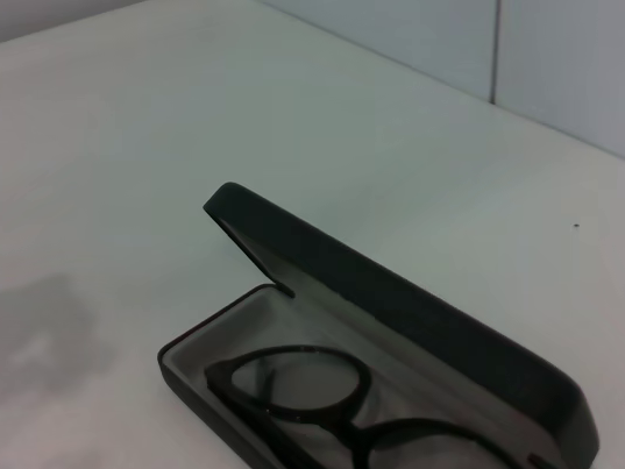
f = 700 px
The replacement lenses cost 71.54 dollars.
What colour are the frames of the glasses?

The frames of the glasses are black.

Checking: how far is the open case near (417, 327) from point (572, 185) (centimetres)? A rough figure will do. Just the number.

22

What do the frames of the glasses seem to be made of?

The frames seem to be made of plastic.

How far back from the lens is point (263, 336) (centimetres)? A rough figure will do. Just the number.

31

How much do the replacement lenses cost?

The replacement lenses cost 71.54 dollars.

i need the depth for the open case near (417, 327)
Measure in centimetres. A rough figure will do. Just the number.

22

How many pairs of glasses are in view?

There is one pair of glasses in view.

